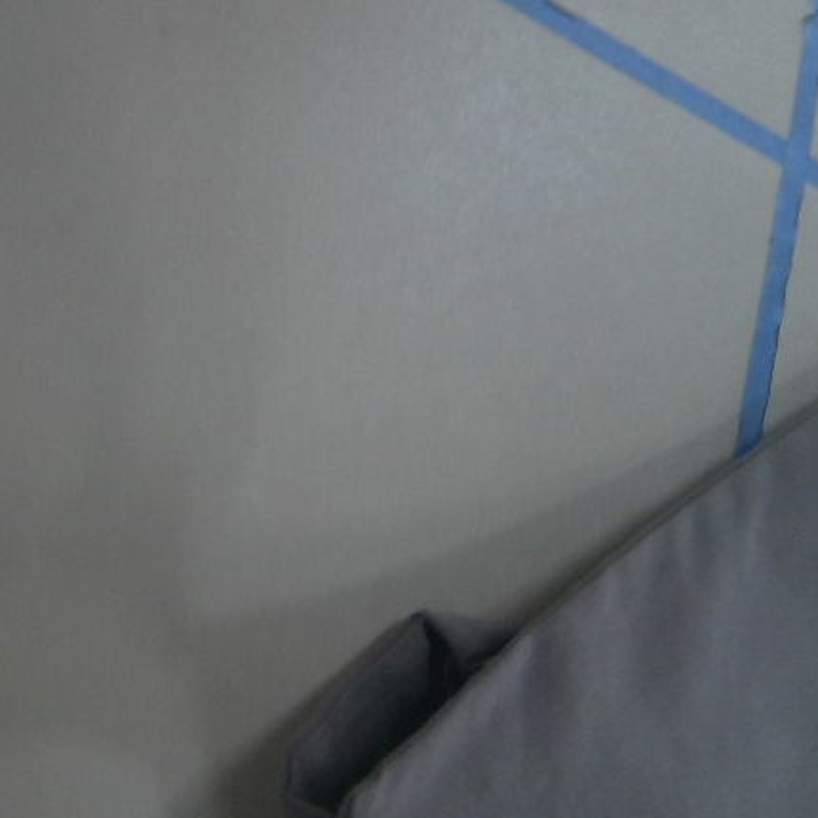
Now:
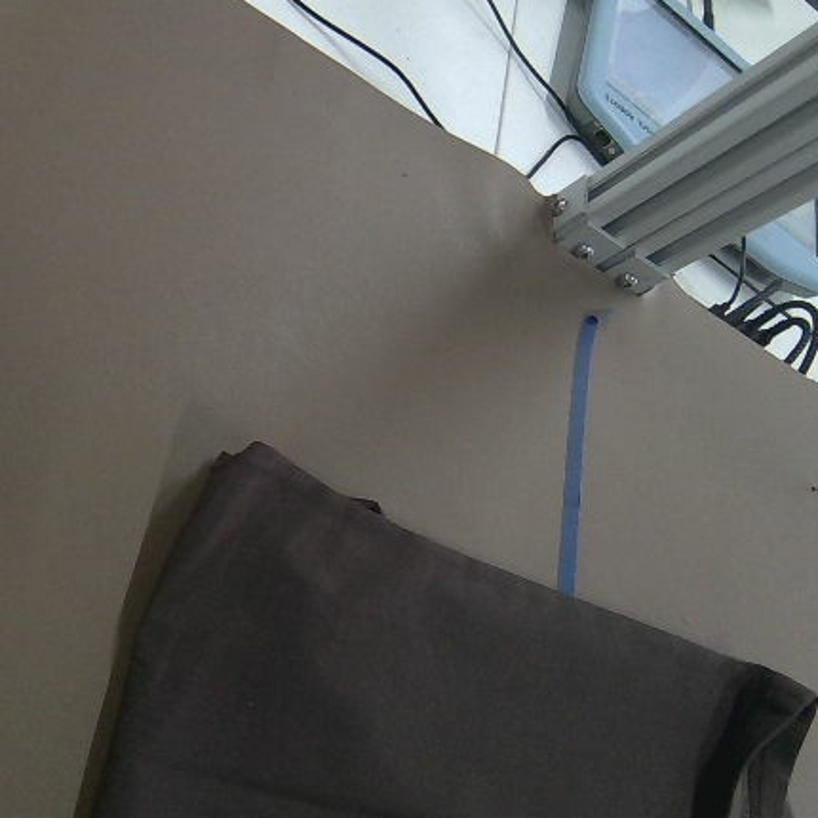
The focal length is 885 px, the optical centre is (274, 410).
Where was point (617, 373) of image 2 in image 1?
out of view
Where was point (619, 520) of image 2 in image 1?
out of view
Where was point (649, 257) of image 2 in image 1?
out of view
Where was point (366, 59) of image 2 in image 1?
out of view
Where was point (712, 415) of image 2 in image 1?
out of view
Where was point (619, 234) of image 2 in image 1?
out of view
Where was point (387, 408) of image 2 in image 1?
out of view
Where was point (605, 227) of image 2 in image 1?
out of view
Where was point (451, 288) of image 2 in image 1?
out of view
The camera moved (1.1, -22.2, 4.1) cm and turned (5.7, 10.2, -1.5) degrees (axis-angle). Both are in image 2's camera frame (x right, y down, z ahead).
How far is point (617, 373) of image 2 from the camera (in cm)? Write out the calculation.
Same point in image 1: out of view, so can't triangulate
Estimated depth ≈ 45.2 cm
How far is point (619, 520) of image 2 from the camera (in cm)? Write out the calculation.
Same point in image 1: out of view, so can't triangulate
Estimated depth ≈ 41.7 cm
